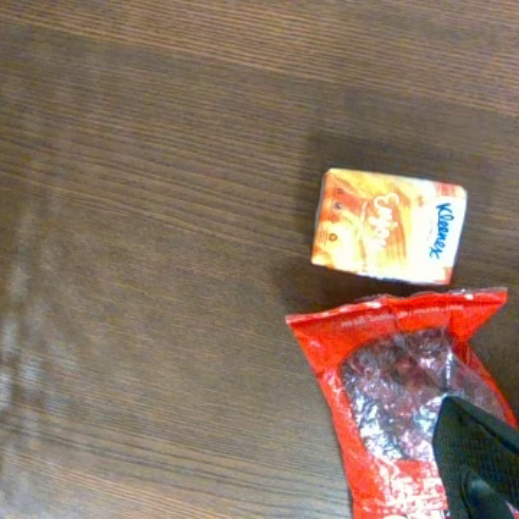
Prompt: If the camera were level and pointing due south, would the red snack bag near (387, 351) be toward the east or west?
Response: West

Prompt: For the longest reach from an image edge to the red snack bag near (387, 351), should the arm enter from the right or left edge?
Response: Left

